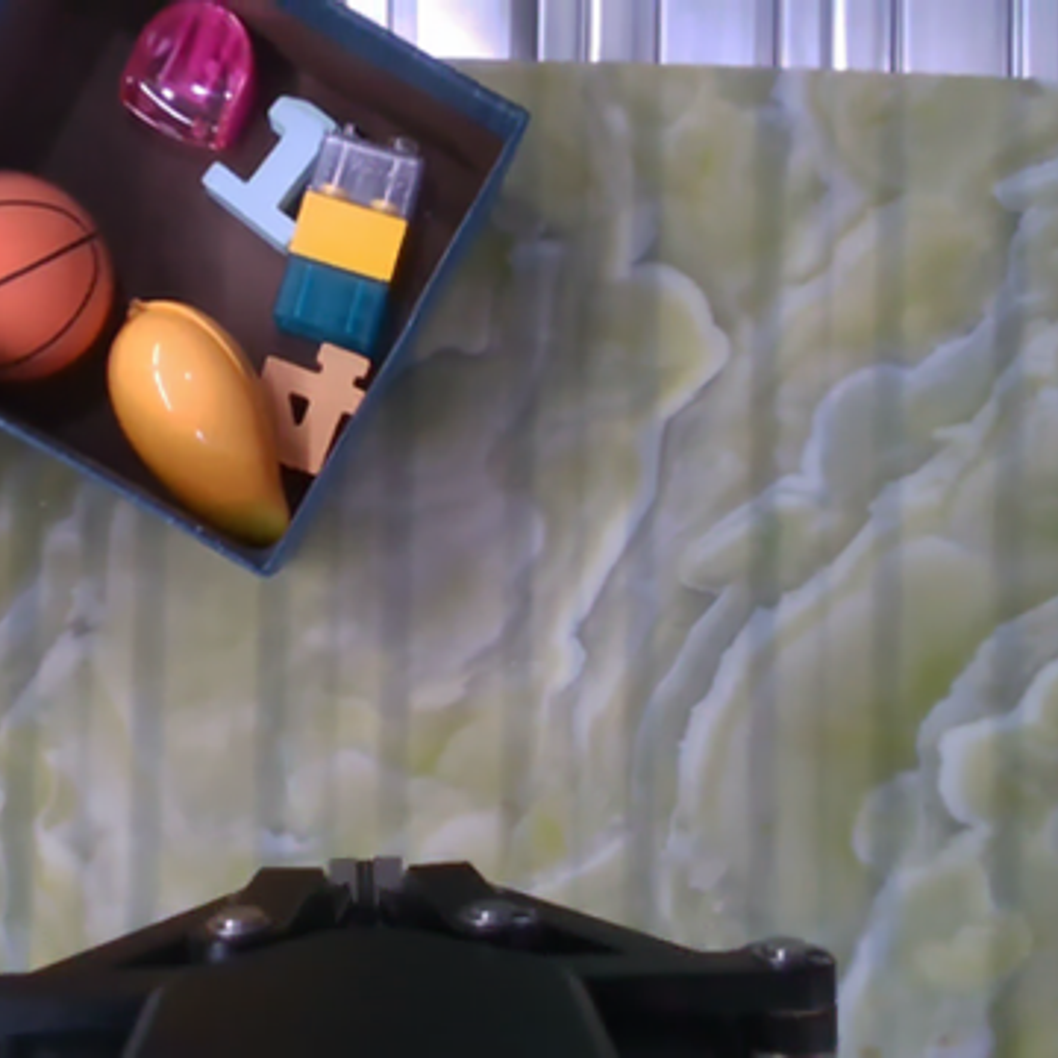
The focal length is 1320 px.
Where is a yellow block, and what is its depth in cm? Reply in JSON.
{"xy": [345, 236], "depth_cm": 40.1}
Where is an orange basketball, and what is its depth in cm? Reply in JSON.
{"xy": [7, 251], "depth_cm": 37.0}
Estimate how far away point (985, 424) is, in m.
0.438
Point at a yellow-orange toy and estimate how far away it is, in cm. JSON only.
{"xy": [183, 380], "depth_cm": 39.3}
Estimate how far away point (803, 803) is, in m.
0.435
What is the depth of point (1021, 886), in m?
0.437
